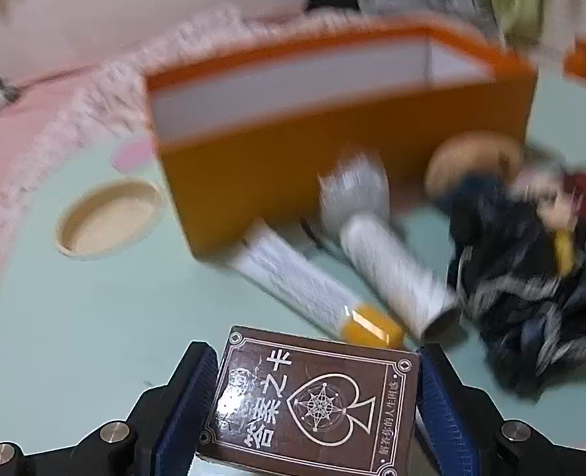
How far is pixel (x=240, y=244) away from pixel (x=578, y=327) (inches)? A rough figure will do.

7

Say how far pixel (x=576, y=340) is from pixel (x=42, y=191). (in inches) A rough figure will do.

15

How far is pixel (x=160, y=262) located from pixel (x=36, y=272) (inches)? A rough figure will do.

4

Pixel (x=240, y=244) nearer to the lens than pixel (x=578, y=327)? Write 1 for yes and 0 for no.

0

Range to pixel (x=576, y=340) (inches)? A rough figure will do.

5

